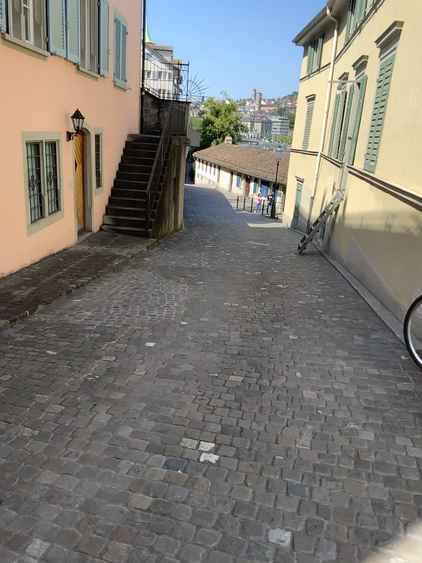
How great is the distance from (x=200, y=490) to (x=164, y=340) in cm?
199

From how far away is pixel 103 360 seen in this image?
3.67m

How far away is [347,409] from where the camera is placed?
9.98 feet

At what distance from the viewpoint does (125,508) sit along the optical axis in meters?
2.08

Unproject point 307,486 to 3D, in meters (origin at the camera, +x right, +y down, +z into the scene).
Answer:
(0.47, 1.00, 2.29)

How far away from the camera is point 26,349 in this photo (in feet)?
12.5

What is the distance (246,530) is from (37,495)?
0.95m

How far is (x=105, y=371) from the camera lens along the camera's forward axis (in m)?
3.47

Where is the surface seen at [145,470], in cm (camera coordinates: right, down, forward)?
(-33, 95, 234)

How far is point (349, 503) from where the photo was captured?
85.9 inches

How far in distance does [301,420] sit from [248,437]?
405 mm

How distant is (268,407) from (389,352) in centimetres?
153

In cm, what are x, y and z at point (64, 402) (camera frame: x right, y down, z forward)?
(-94, 78, 297)

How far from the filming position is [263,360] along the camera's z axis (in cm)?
378

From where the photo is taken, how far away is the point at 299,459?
2492 mm

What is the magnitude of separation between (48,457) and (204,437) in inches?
32.8

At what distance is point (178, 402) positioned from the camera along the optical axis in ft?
10.00
